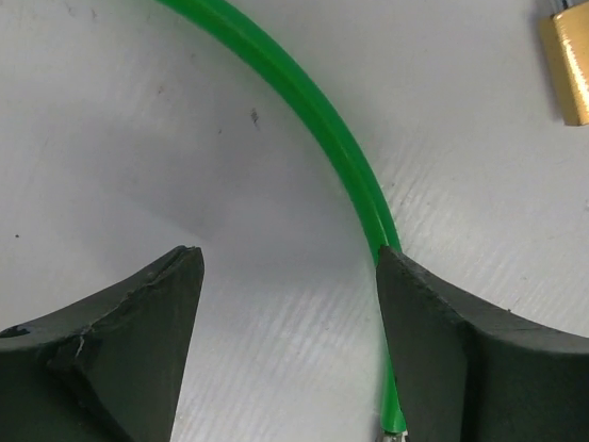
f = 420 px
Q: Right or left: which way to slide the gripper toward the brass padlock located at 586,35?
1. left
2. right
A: 2.
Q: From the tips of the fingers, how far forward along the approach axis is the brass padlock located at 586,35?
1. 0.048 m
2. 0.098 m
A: 1.
